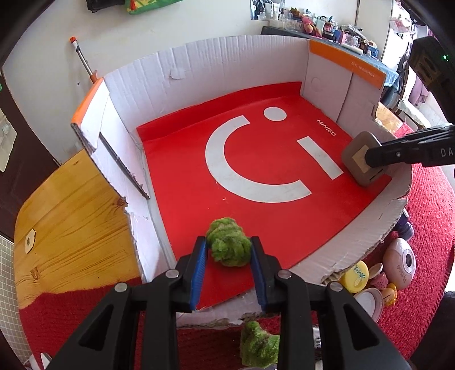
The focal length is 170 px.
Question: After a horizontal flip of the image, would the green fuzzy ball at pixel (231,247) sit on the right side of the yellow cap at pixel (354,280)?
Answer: yes

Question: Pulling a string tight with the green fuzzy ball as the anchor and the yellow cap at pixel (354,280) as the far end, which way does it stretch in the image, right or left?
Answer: right

